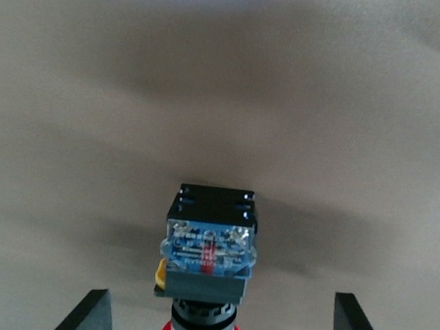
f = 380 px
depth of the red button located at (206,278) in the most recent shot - 15.3 centimetres
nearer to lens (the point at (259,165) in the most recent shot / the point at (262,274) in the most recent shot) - the point at (259,165) in the most recent shot
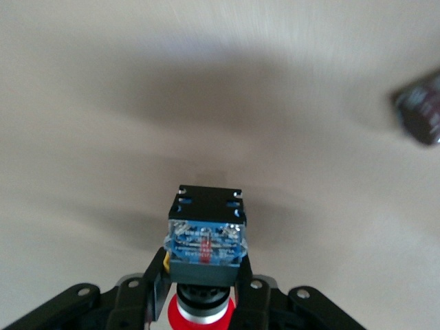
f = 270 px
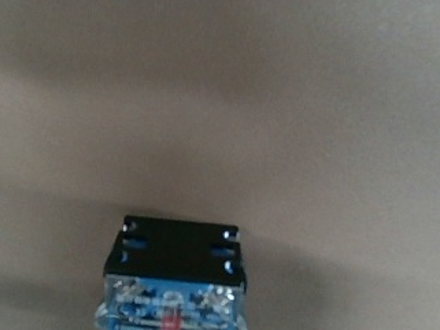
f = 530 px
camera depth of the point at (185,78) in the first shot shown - 14.9 centimetres
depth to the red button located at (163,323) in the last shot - 12.7 centimetres
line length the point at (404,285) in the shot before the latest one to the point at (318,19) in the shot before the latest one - 18.7 centimetres
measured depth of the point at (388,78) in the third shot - 13.2 centimetres
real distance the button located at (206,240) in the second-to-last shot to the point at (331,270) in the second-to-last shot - 11.3 centimetres
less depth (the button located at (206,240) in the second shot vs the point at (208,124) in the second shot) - the button located at (206,240) in the second shot
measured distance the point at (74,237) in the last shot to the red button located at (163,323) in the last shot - 4.0 centimetres
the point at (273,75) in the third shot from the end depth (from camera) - 14.5 centimetres
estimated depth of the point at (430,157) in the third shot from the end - 15.2 centimetres
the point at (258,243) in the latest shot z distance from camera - 15.0 centimetres
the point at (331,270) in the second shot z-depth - 18.6 centimetres
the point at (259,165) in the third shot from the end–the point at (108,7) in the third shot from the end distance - 8.4 centimetres
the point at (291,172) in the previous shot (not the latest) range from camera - 16.0 centimetres
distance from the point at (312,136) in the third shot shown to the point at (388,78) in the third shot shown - 2.3 centimetres
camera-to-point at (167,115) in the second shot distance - 15.2 centimetres
